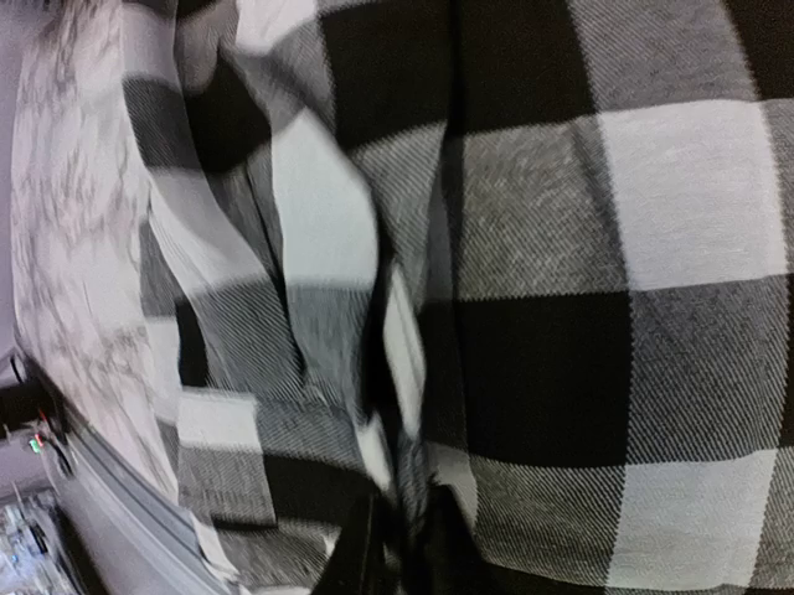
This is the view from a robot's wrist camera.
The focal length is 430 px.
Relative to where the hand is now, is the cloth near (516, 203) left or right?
right

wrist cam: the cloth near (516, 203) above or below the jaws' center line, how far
up 0.066 metres

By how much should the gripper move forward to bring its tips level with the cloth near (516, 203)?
0.028 metres

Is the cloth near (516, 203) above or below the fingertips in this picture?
above

